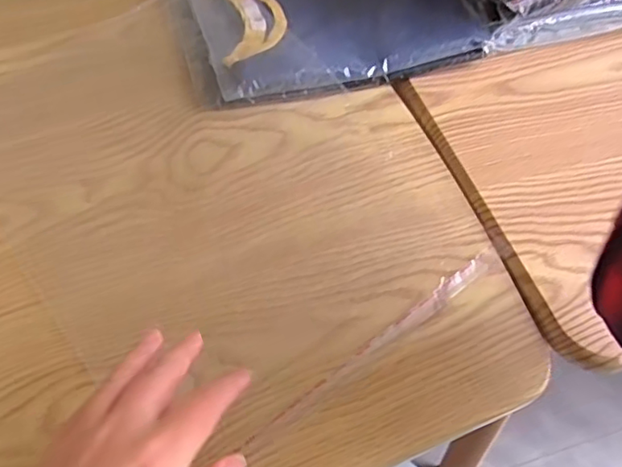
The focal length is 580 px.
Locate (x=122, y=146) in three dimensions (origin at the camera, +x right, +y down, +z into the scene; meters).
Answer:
(-0.158, -0.073, 0.487)

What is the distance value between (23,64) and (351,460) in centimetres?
44.5

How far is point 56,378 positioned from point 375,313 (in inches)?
8.75

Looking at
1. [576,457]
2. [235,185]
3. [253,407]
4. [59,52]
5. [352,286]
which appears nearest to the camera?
[253,407]

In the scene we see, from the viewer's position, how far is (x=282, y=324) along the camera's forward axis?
0.42 meters

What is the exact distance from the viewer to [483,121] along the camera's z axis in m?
0.55

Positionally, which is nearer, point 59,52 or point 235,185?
point 235,185

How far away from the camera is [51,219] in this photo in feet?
1.48

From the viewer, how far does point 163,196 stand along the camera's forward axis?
47.0cm

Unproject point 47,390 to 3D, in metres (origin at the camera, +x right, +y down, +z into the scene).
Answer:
(-0.172, 0.102, 0.380)

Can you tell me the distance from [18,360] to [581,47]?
607 millimetres

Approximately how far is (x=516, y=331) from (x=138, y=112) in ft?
1.18

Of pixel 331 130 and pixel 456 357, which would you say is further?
pixel 331 130

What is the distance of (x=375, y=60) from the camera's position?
0.55m

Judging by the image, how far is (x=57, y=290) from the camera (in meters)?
0.42

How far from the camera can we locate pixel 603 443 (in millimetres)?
1119

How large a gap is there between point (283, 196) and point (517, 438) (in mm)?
889

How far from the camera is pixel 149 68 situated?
1.777ft

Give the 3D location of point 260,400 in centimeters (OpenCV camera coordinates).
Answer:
(-3.4, 11.0, 38.7)

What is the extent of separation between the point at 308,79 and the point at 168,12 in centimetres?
16.6

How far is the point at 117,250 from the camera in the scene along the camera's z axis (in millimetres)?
441

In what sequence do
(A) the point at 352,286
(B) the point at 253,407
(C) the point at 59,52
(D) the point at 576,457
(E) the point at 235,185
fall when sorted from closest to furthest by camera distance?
(B) the point at 253,407 < (A) the point at 352,286 < (E) the point at 235,185 < (C) the point at 59,52 < (D) the point at 576,457

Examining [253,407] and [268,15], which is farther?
[268,15]
